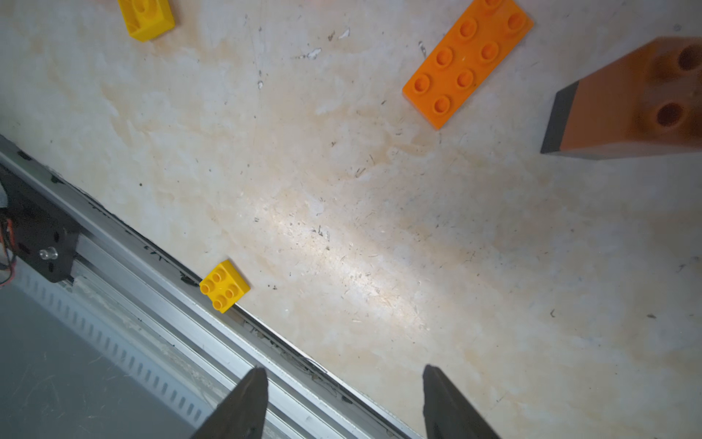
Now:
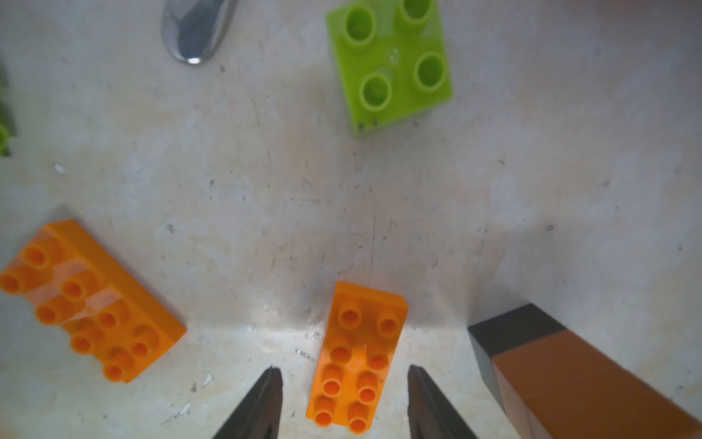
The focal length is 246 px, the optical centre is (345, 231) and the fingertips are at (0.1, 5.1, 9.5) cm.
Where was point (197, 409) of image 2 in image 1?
[322, 58]
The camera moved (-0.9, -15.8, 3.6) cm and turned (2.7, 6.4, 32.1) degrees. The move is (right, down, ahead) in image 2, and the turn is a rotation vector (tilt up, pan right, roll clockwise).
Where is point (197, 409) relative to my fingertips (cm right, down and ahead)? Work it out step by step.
Same point in image 1: (322, 58)
Lens distortion: small, but non-square pixels can throw off triangulation
Depth: about 12.8 cm
Right of the camera: about -7.7 cm
Down from the camera: about 8.6 cm
From the fingertips = (right, down, depth) - fingertips = (-7.7, 8.6, 12.8) - (0.1, 5.1, 9.5) = (-7.8, 3.5, 3.3) cm
Between the fingers? no
